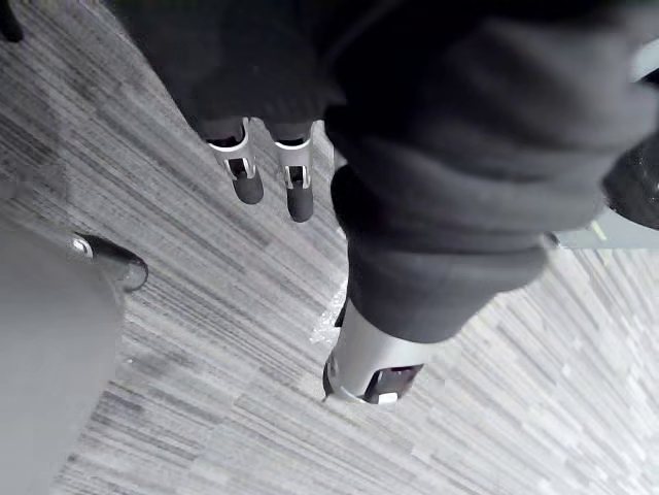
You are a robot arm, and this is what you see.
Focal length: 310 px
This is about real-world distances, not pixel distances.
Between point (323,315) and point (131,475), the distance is 0.425 m.
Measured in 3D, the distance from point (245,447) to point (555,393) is 1.011 m.
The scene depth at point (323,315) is 0.651 m.
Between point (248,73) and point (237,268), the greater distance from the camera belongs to point (237,268).
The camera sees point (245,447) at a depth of 0.599 m.
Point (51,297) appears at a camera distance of 0.157 m.
